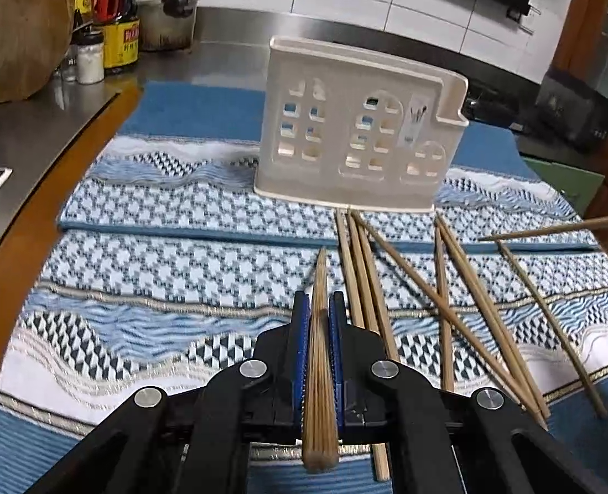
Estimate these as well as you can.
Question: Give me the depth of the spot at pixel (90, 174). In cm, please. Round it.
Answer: 30 cm

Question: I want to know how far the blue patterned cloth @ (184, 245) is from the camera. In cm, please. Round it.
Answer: 26 cm

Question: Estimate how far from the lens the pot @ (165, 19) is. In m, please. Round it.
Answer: 0.68 m

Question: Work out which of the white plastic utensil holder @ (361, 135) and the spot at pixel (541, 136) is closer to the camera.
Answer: the white plastic utensil holder @ (361, 135)

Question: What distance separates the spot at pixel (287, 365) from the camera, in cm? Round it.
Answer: 8 cm

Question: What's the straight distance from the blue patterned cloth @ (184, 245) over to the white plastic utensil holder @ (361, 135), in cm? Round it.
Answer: 17 cm

